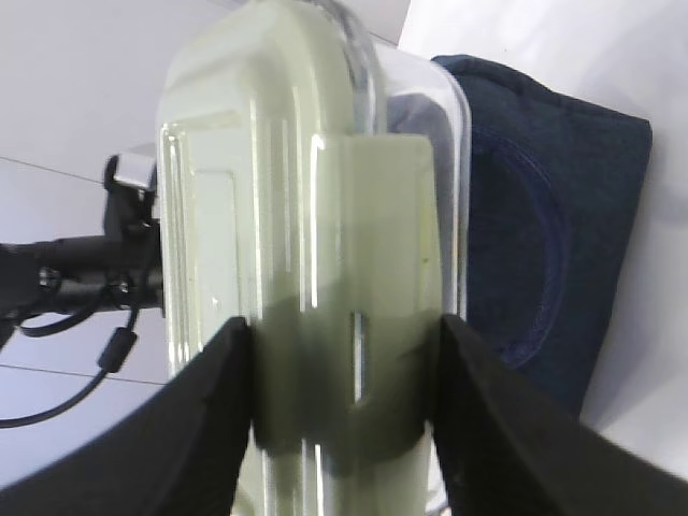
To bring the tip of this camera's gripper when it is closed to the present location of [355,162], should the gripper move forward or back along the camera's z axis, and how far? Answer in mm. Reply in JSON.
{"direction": "back", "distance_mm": 26}

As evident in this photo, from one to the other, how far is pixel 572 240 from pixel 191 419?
11.66 inches

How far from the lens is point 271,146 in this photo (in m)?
0.103

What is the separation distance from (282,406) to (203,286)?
4.9cm

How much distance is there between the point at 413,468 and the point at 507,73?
0.873 feet

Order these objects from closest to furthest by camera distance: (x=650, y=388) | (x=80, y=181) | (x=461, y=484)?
(x=461, y=484) → (x=650, y=388) → (x=80, y=181)

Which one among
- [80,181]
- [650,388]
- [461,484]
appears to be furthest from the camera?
[80,181]

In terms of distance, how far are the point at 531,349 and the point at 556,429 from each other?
27.1 cm

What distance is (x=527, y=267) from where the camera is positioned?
311mm

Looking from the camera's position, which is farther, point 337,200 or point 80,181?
point 80,181

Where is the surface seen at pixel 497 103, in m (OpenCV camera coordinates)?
(0.086, -0.077, 0.302)

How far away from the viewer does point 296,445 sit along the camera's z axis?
0.351 ft

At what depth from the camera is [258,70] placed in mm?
107

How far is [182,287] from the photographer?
0.157m

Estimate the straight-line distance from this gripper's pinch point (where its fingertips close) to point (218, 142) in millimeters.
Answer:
56

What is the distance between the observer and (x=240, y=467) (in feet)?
0.339

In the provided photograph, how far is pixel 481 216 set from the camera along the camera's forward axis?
0.975 ft

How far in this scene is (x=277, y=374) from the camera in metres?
0.107

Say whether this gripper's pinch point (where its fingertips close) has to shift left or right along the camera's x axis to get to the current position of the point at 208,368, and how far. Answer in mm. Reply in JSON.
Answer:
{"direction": "left", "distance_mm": 23}

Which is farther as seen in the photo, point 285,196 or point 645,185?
point 645,185

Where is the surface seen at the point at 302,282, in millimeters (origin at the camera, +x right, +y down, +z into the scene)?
(-8, 8, 101)

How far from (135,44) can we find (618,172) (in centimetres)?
76.8

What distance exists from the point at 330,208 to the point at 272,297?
0.023 m

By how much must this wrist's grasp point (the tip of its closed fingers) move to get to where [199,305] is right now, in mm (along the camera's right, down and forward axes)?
(-40, -7, 26)

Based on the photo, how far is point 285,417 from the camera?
0.107 m

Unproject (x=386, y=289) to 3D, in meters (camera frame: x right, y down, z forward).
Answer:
(0.008, 0.010, 0.101)
